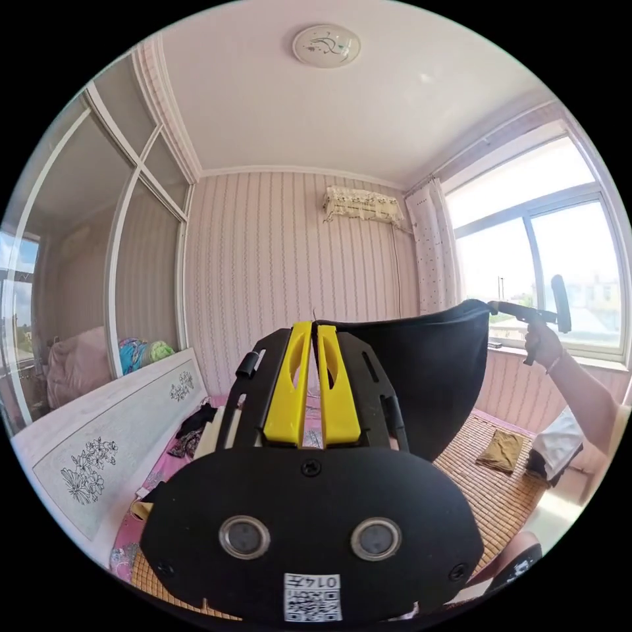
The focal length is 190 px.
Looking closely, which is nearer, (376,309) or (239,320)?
(239,320)

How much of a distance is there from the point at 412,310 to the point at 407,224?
4.131 ft

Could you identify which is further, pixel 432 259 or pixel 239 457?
pixel 432 259

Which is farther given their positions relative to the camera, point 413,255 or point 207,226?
point 413,255

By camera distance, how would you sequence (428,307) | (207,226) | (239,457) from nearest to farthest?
(239,457), (207,226), (428,307)

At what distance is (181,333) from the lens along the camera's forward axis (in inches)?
64.81

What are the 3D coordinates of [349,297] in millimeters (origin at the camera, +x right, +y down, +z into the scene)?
(361, -289, 2161)

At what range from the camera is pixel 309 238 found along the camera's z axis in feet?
6.56

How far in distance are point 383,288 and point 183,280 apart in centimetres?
237.4

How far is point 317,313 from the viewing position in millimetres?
2070

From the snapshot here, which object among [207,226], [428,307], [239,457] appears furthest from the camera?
[428,307]

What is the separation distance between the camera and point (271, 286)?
75.55 inches

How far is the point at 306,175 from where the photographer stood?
193.9 centimetres

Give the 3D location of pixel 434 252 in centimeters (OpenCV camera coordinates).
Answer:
(149.5, -89.5, 203.3)

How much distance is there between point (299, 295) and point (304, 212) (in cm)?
98.9

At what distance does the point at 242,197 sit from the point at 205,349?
1.77 metres

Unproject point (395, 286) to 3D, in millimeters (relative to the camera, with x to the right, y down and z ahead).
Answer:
(1032, -467, 2326)

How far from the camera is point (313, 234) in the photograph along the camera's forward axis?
2.01m

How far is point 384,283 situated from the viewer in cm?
228.3

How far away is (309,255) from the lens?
6.594 feet

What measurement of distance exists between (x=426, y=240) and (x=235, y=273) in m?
2.44

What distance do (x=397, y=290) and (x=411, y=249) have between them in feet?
2.26

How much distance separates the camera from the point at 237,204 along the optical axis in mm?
1764
